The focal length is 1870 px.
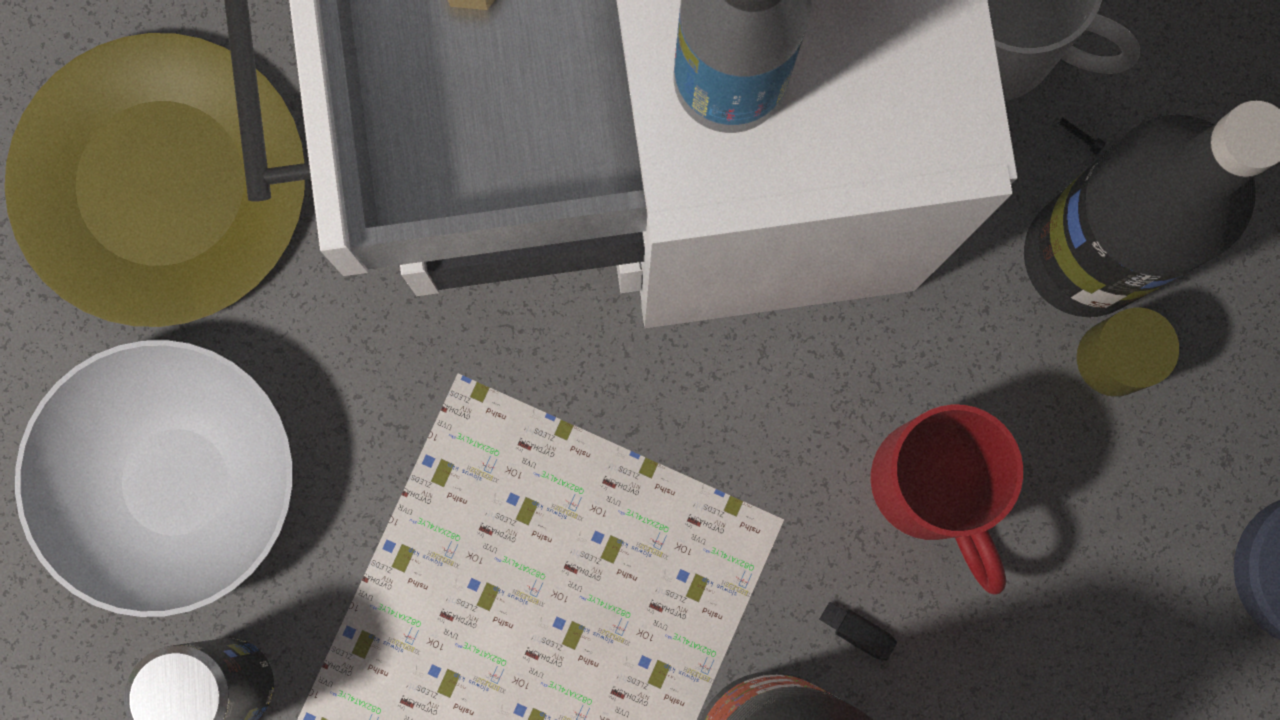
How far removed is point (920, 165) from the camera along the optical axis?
2.738 feet

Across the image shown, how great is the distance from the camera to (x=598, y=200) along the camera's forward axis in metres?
0.860

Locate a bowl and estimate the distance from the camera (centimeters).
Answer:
(153,478), 109.0 centimeters

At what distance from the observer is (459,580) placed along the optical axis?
1088 millimetres

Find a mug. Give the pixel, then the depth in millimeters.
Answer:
(951,483), 1094 millimeters

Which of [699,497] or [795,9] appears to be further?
[699,497]

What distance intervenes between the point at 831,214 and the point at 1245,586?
1.329ft

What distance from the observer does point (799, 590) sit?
1090mm

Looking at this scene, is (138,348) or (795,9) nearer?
(795,9)

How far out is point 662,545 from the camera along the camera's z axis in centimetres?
109.2

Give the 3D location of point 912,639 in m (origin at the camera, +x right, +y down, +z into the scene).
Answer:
(0.158, 0.162, 1.087)

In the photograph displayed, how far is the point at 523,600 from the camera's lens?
3.568 ft

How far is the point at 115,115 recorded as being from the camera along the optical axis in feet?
3.659

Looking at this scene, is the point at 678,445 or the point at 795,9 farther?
the point at 678,445

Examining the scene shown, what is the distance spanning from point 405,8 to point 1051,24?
415 mm

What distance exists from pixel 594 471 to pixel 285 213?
0.236m

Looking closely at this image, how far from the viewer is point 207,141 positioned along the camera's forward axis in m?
1.114

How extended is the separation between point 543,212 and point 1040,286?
1.212 ft

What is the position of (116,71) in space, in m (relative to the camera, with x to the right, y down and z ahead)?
(-0.311, -0.171, 1.110)
